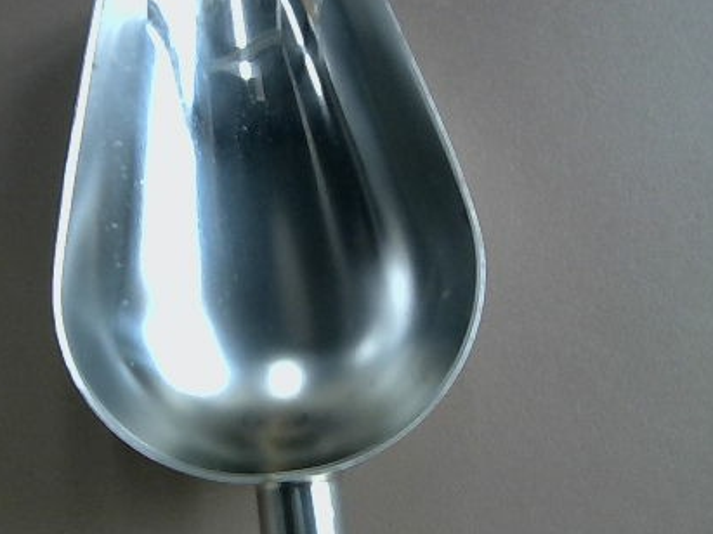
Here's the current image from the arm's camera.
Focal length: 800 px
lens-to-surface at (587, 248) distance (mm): 224
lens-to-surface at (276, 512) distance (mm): 171
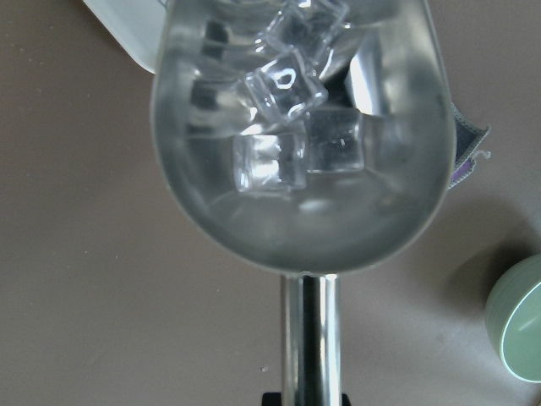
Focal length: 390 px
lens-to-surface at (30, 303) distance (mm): 312
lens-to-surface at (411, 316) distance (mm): 389
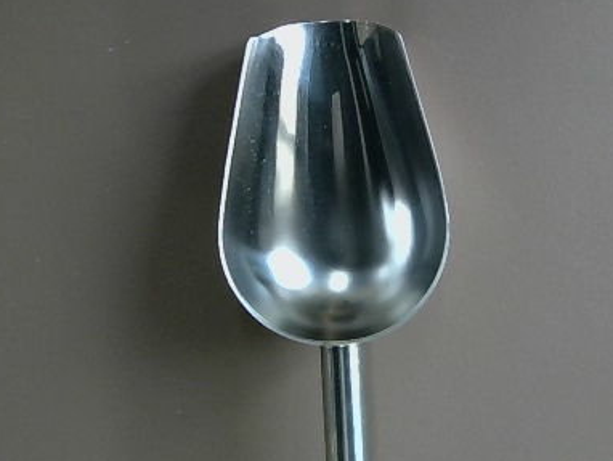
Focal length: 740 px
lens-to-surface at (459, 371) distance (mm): 352
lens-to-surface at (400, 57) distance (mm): 323
